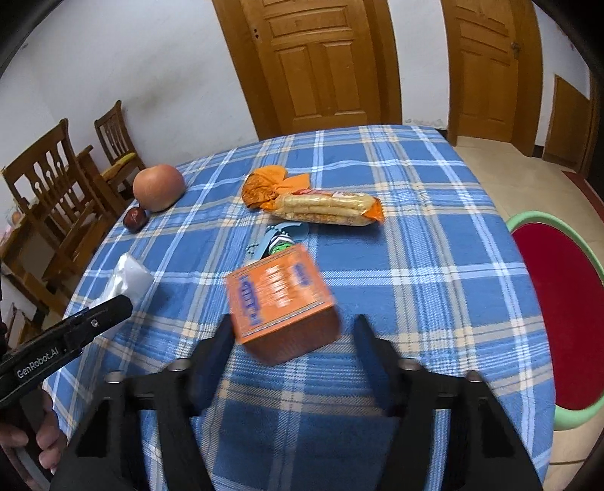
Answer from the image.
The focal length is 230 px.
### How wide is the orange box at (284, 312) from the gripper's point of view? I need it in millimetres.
approx. 47 mm

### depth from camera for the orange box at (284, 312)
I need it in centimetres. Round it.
approx. 10 cm

